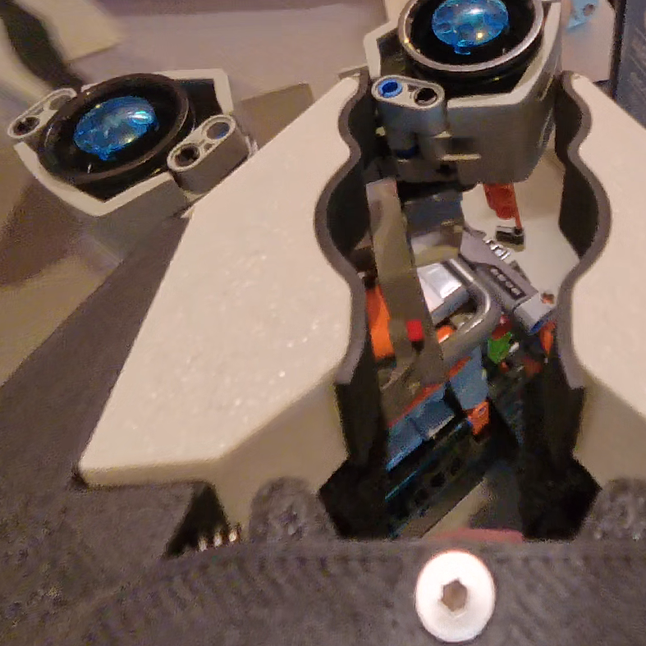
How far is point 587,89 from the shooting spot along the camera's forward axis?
10.8 cm

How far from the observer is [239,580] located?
0.060 m

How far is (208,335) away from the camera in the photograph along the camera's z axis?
0.082 m

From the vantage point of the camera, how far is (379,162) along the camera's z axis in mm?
134

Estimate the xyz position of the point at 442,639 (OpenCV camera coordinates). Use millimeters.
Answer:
(10, 21, 55)

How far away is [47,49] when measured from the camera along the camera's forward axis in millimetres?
199

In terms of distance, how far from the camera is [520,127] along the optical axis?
0.390 feet

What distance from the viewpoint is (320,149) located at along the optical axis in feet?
0.341

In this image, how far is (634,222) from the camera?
0.084m

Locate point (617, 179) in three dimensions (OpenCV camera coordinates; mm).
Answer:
(44, -21, 90)

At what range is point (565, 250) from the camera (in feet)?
1.111
